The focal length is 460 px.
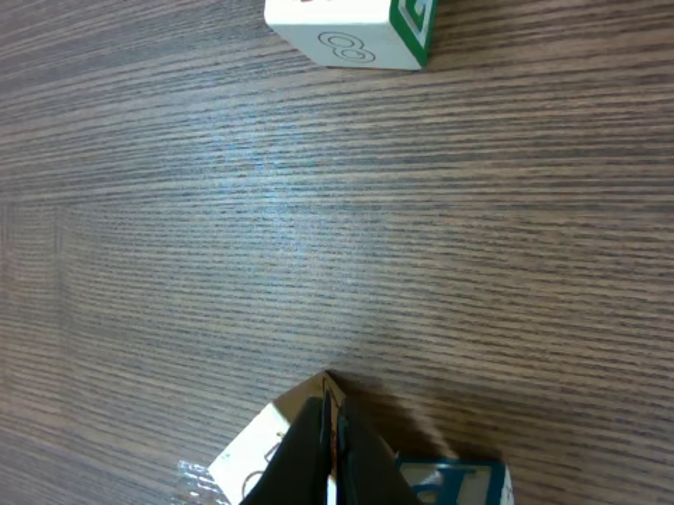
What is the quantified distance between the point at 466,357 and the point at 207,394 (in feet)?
0.283

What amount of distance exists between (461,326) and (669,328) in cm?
4.4

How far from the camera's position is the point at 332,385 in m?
0.126

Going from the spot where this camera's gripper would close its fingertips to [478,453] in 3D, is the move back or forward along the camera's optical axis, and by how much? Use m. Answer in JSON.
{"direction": "forward", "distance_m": 0.020}

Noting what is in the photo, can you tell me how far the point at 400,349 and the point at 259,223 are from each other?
5.7cm

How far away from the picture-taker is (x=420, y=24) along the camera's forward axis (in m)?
0.106

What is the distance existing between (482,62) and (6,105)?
0.638ft

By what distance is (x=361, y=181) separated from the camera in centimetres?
12.5

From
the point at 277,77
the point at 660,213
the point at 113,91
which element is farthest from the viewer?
the point at 113,91

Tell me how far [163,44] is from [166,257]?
7.3cm

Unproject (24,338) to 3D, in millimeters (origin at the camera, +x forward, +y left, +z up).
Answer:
(191, 133, -37)

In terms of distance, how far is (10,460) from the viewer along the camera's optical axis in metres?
0.198

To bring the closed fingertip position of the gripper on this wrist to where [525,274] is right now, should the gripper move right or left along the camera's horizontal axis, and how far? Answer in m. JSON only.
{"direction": "right", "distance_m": 0.046}

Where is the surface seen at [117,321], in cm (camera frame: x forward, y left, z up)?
(16.7, 8.1, -2.6)

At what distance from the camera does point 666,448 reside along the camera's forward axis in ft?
0.322

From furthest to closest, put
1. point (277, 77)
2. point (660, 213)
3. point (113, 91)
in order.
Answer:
1. point (113, 91)
2. point (277, 77)
3. point (660, 213)

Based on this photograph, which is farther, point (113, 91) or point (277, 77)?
point (113, 91)

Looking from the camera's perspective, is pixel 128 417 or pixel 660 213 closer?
pixel 660 213

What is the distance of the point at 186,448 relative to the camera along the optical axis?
15.5 cm

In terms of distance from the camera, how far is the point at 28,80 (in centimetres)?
18.4

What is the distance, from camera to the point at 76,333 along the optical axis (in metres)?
0.177

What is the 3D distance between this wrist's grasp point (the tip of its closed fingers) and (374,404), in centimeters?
3.4

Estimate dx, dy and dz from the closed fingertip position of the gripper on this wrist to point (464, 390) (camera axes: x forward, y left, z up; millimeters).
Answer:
(21, -33, 0)

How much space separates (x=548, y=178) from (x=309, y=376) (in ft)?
0.273

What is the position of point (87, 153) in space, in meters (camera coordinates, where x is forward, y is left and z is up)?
(0.171, 0.094, 0.038)

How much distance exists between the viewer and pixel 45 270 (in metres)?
0.183

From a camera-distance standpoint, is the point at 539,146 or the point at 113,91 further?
the point at 113,91
